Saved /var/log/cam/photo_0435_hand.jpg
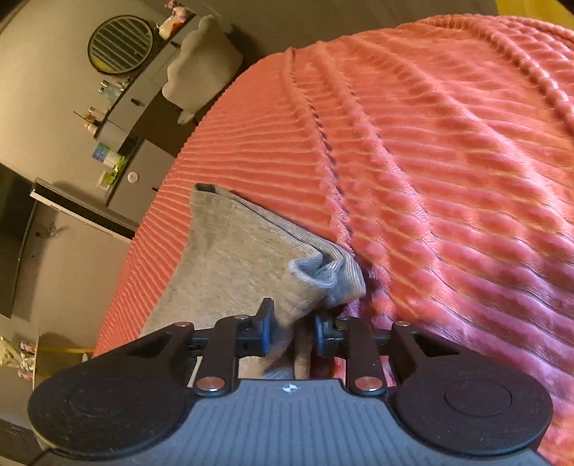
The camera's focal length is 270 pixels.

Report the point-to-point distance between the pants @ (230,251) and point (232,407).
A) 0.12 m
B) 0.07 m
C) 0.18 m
C)
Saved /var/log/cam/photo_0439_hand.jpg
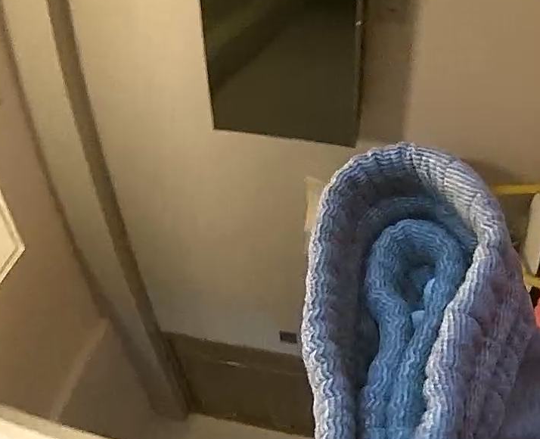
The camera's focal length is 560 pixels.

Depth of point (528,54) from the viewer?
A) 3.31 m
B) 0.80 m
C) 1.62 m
C)
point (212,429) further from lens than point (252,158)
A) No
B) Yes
B)
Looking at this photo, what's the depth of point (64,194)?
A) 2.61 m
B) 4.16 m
A)
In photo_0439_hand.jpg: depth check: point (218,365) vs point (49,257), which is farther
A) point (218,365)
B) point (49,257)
A)
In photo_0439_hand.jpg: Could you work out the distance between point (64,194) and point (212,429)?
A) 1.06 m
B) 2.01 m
B)
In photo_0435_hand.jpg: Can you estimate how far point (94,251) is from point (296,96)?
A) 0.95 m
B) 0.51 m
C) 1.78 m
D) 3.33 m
C)
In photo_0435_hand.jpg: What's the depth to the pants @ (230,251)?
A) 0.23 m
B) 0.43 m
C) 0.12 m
A)
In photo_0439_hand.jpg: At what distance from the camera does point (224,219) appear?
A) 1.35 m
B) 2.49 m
B)
